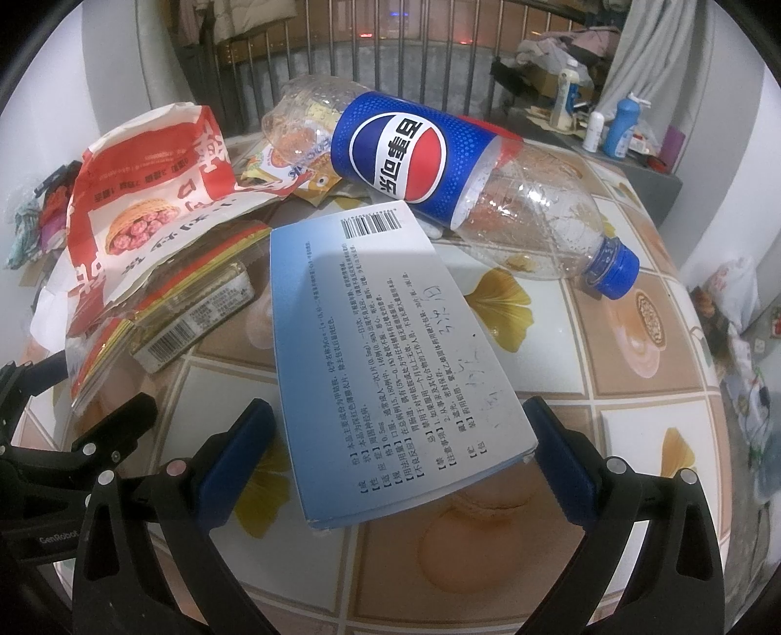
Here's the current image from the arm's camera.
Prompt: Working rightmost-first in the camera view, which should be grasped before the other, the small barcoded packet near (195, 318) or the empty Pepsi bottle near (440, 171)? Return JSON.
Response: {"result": "the empty Pepsi bottle"}

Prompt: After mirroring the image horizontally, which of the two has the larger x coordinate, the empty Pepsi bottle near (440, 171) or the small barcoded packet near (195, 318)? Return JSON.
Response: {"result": "the small barcoded packet"}

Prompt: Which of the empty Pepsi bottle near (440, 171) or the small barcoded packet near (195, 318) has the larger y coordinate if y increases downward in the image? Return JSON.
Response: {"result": "the small barcoded packet"}

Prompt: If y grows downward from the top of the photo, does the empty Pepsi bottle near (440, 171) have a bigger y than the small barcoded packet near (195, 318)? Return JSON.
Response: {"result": "no"}

